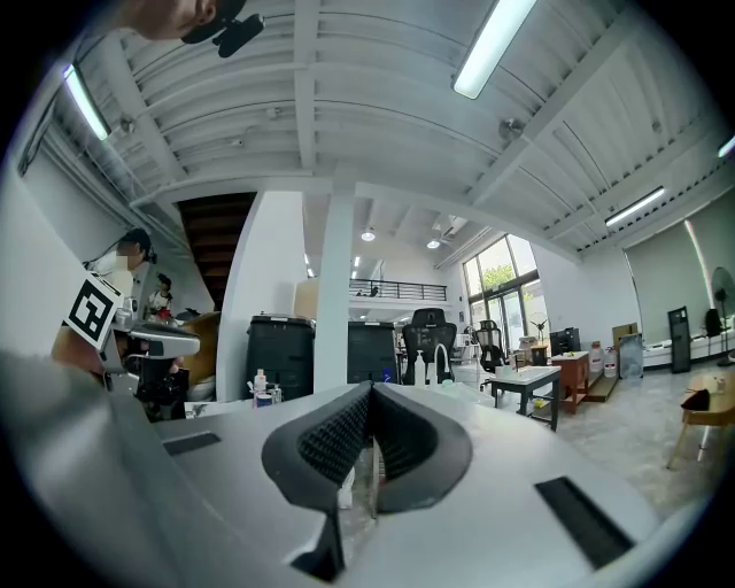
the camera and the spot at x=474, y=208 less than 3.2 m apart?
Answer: yes
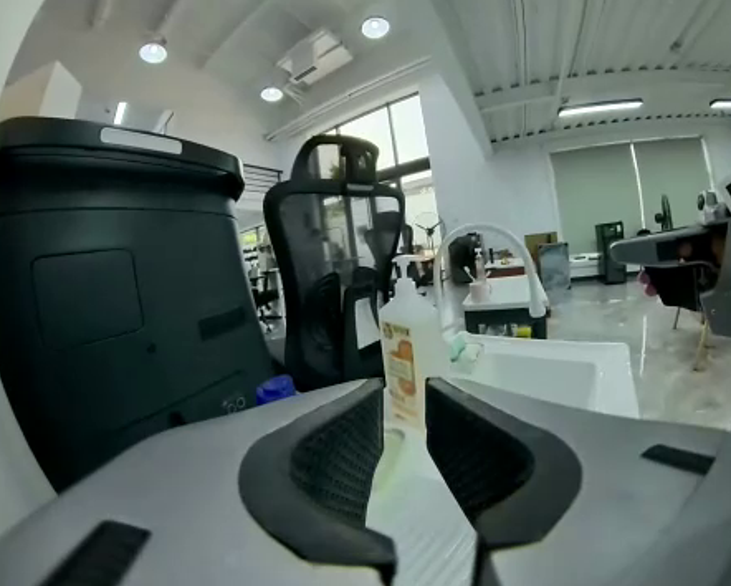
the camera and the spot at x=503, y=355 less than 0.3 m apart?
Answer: no
